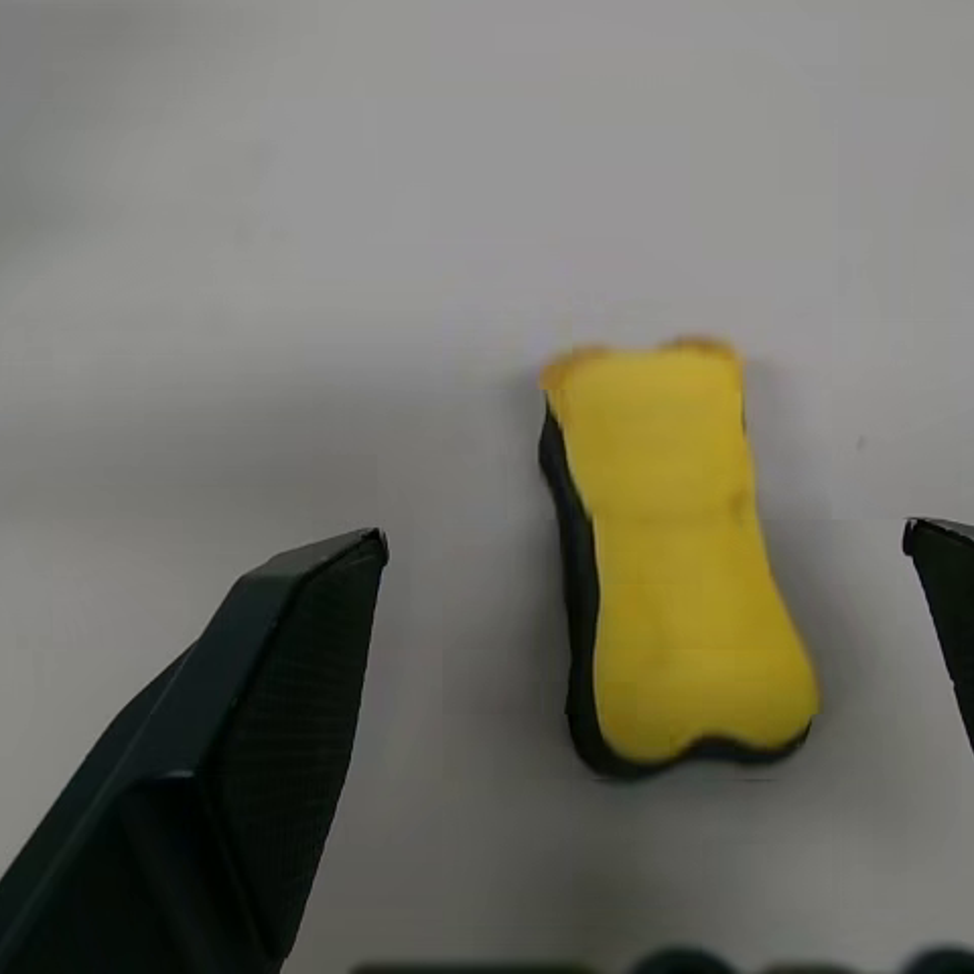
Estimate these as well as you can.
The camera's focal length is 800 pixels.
object length the eraser ... 75 millimeters.
the eraser distance from viewpoint ... 138 millimeters.
the eraser width (real) ... 37 millimeters.
